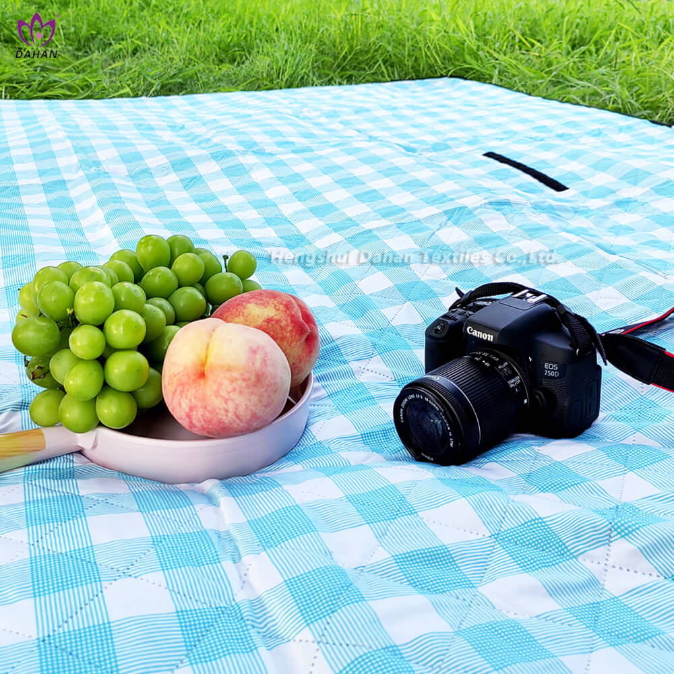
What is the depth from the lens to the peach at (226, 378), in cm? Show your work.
Edge pixels: (161, 377), (291, 377)
Actual span parallel to the image plane ≈ 9.6 cm
Span in pixels = 291 - 161 = 130 px
Focal length ≈ 740 px
Distance from the camera = focal length · actual span / span in pixels = 740 · 9.6 / 130 = 54.6 cm
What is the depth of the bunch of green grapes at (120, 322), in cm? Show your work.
Edge pixels: (20, 289), (258, 289)
Actual span parallel to the image plane ≈ 18.3 cm
Span in pixels = 258 - 20 = 238 px
Distance from the camera = focal length · actual span / span in pixels = 740 · 18.3 / 238 = 56.9 cm
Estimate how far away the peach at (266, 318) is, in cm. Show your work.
Edge pixels: (227, 300), (309, 374)
Actual span parallel to the image plane ≈ 9.3 cm
Span in pixels = √((309 - 227)² + (374 - 300)²) = 110 px
Distance from the camera = focal length · actual span / span in pixels = 740 · 9.3 / 110 = 62.6 cm
